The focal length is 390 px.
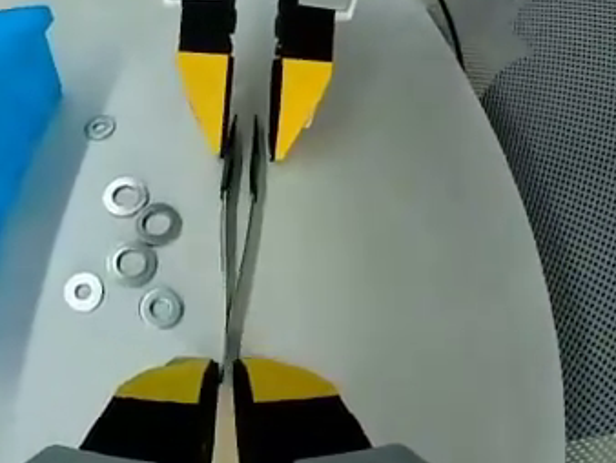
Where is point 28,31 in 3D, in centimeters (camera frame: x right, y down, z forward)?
(-13.3, -9.7, 13.2)

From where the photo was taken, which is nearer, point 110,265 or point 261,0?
point 110,265

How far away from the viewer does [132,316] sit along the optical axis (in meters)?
0.13

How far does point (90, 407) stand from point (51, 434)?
0.73 inches

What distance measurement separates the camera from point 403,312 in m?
0.15

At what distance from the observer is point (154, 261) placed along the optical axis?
0.14 m

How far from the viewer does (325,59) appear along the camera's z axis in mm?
141

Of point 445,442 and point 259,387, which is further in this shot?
point 445,442

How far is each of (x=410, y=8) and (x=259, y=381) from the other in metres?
0.31

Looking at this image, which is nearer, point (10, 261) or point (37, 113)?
point (10, 261)

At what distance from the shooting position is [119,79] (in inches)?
7.13

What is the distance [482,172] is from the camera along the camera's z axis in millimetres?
197

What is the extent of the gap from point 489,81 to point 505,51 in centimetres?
2.8

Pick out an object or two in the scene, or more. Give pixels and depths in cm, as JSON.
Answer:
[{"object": "tweezers", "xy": [232, 312], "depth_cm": 13.5}]

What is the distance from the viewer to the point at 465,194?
7.34 inches

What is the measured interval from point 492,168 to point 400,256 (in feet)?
0.29

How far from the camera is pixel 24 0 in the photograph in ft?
0.69

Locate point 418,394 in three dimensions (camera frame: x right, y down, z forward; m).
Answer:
(0.044, 0.062, 0.134)
